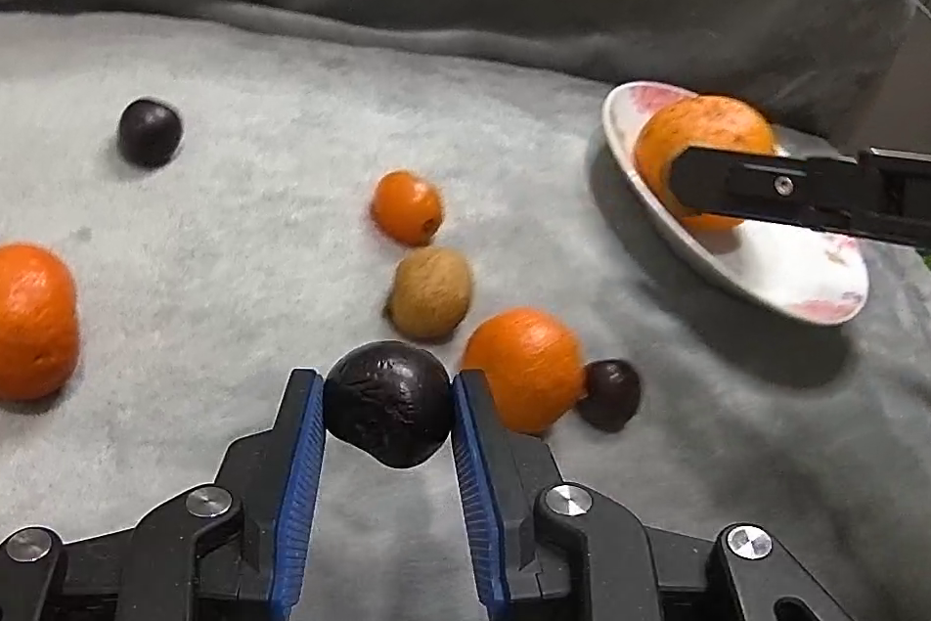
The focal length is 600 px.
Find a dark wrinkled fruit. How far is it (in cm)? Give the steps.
Position in the image: (387, 403)
Edges: (361, 451), (421, 348)
Size in pixels = sqrt((421 - 361)^2 + (451 - 348)^2) = 119 px
Actual size: about 2.4 cm
Depth = focal length * actual size / size in pixels = 600 * 2.4 / 119 = 12.1 cm
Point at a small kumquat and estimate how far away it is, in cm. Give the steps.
Position in the image: (406, 204)
Edges: (373, 191), (440, 227)
Size in pixels = sqrt((440 - 373)^2 + (227 - 191)^2) = 76 px
Actual size: about 2.7 cm
Depth = focal length * actual size / size in pixels = 600 * 2.7 / 76 = 21.3 cm
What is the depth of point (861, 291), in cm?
24.1
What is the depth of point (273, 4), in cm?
31.6
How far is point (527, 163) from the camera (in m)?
0.278
